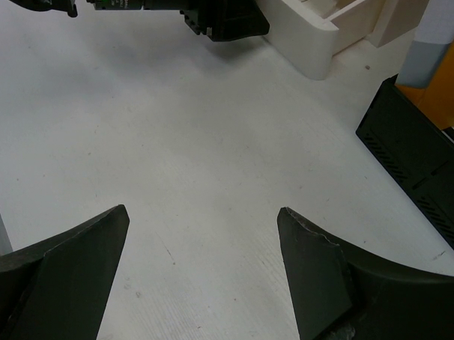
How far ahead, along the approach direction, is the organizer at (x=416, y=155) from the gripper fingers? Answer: About 10.0 cm, forward only.
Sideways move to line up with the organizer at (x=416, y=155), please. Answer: Estimate: 18.4 cm right.
